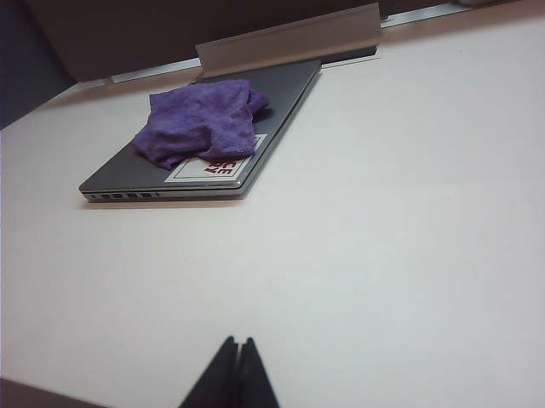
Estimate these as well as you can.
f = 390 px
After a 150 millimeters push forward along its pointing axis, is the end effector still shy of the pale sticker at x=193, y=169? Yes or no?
yes
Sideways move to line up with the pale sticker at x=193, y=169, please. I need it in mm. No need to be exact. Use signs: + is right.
-90
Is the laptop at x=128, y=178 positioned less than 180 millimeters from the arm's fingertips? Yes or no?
no
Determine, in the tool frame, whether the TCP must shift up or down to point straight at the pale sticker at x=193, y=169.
down
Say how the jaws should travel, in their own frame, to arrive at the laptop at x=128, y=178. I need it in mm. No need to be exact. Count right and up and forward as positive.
-174, -132, 339
